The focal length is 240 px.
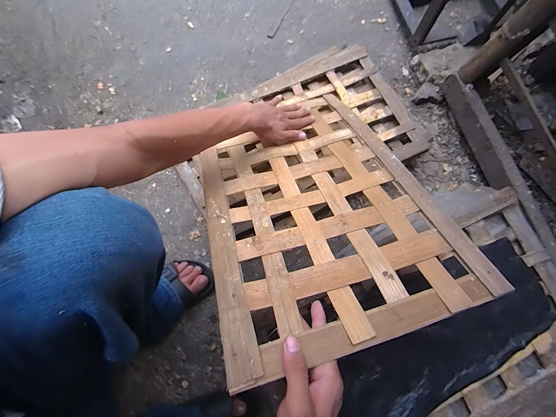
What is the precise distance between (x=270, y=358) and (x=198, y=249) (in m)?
0.378

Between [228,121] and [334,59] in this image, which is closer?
[228,121]

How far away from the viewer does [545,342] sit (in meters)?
0.433

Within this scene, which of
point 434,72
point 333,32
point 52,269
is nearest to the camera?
point 52,269

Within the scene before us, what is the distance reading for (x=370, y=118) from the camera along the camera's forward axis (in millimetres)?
628

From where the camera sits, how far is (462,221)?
462 mm

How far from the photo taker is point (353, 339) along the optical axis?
0.265 metres

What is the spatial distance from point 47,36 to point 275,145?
76.5cm

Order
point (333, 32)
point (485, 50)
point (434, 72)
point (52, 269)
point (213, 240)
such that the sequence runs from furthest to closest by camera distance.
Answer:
point (333, 32), point (434, 72), point (485, 50), point (213, 240), point (52, 269)

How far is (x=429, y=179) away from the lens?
65.6 cm

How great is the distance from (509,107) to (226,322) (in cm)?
90.9

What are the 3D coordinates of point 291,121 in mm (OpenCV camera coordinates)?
(29, -192, 537)

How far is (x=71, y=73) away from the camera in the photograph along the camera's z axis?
2.240ft

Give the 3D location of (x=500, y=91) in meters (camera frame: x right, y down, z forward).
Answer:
(0.619, -0.325, 0.683)

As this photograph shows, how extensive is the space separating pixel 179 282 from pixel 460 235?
0.519m

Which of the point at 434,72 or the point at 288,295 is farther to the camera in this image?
the point at 434,72

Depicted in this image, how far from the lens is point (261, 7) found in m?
0.758

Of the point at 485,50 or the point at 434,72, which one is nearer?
the point at 485,50

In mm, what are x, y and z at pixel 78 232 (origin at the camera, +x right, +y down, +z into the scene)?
(-130, 16, 160)

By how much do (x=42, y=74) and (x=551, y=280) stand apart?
1.283 meters

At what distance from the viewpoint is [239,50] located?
2.364 feet

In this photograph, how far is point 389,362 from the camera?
1.374ft

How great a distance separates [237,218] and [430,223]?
0.976ft
